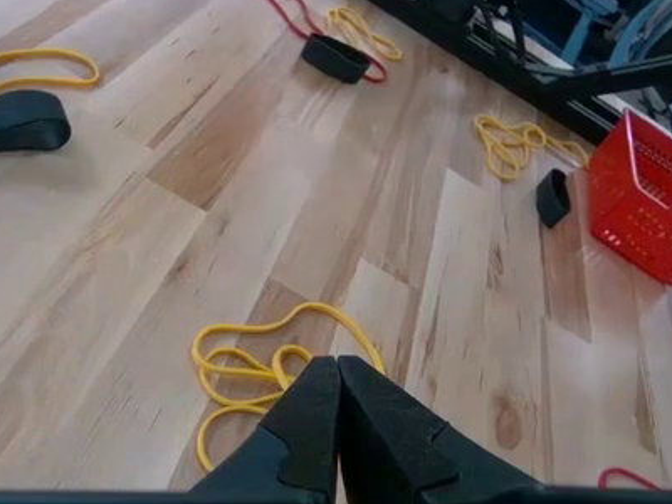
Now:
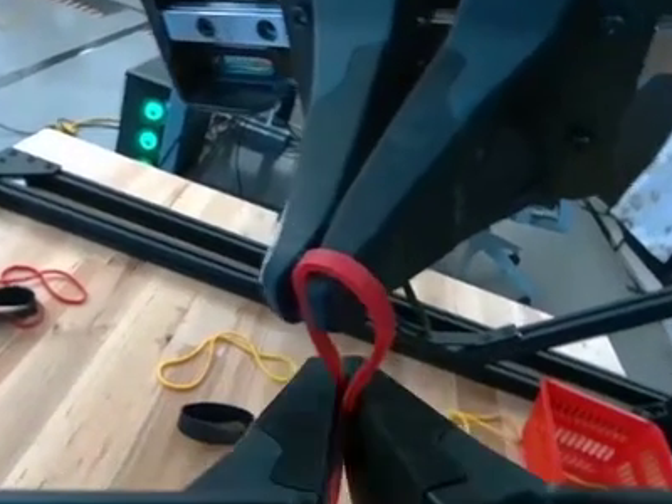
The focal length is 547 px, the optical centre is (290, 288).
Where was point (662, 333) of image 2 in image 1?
out of view
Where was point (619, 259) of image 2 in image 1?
hidden
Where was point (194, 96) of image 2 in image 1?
moved
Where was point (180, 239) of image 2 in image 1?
out of view
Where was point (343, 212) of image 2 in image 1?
moved
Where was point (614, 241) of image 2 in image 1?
hidden
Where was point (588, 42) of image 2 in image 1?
moved
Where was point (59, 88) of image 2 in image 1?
out of view
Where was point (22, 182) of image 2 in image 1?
out of view
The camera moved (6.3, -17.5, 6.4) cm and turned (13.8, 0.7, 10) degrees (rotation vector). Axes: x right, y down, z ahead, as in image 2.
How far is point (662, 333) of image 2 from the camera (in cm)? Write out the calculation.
In image 1: out of view, so can't triangulate
Depth ≈ 256.2 cm
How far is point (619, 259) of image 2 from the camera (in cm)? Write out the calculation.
In image 1: hidden, so can't triangulate
Depth ≈ 319.2 cm
